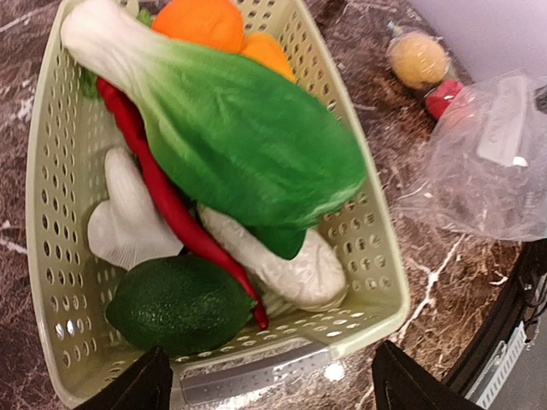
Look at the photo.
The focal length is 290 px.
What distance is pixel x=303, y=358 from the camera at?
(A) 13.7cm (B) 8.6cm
A
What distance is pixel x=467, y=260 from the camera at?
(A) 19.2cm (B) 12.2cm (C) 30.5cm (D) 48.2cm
C
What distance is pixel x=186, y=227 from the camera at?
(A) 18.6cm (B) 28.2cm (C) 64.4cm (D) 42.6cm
A
